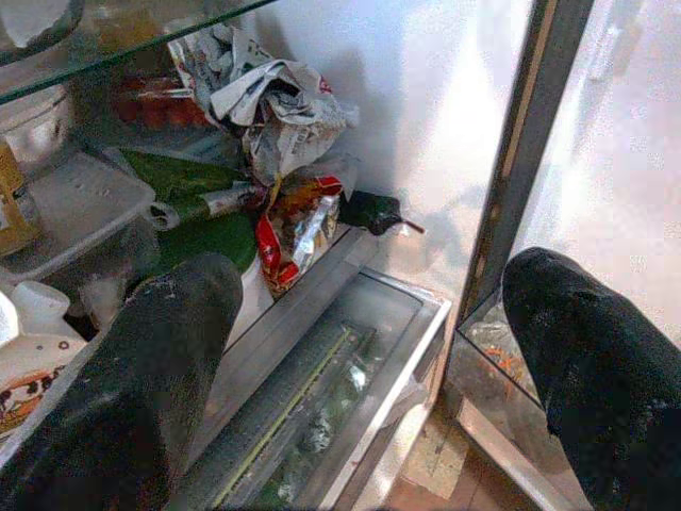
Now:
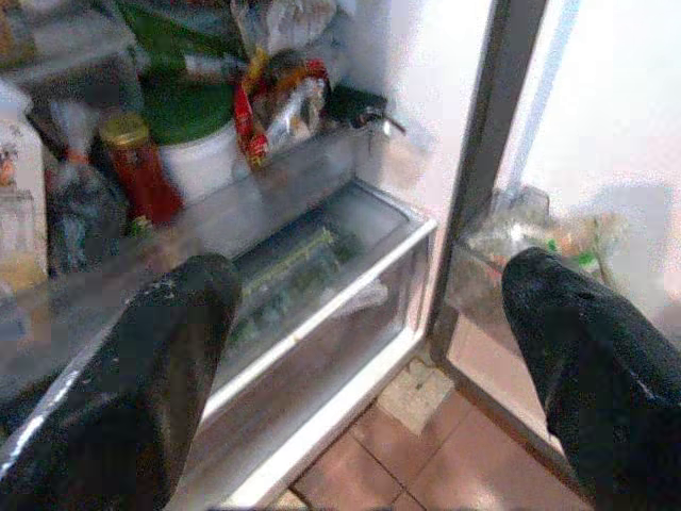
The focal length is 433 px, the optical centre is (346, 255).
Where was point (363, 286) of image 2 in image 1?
[402, 387]
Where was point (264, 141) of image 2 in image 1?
[296, 271]
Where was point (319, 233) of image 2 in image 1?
[339, 333]
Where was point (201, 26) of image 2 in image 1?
[206, 156]
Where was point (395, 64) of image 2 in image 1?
[404, 166]
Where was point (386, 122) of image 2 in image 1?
[405, 226]
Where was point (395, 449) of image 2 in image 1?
out of view
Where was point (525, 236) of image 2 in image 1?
hidden
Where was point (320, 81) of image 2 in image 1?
[337, 197]
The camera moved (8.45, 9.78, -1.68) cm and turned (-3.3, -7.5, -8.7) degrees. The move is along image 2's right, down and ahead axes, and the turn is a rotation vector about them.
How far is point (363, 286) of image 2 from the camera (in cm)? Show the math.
In image 1: (402, 387)
Lens distortion: small
Without the rotation = (402, 387) rotated by (3.3, 7.5, 8.7) degrees = (440, 374)
Disparity in y = 374 − 286 = 88 px
Pixels from centre = 374 − 255 = 119 px
Depth = (focal length × move down − pixels from centre × move ahead) / disparity = (433 × 9.78 − 119 × (-1.68)) / 88 = (4234.74 − (-199.92)) / 88 = 4434.66 / 88 = 50.4 cm
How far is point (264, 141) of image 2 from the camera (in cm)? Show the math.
In image 1: (296, 271)
Lens distortion: small
Without the rotation = (296, 271) rotated by (3.3, 7.5, 8.7) degrees = (353, 243)
Disparity in y = 243 − 141 = 102 px
Pixels from centre = 243 − 255 = -12 px
Depth = (focal length × move down − pixels from centre × move ahead) / disparity = (433 × 9.78 − (-12) × (-1.68)) / 102 = (4234.74 − 20.16) / 102 = 4214.58 / 102 = 41.3 cm
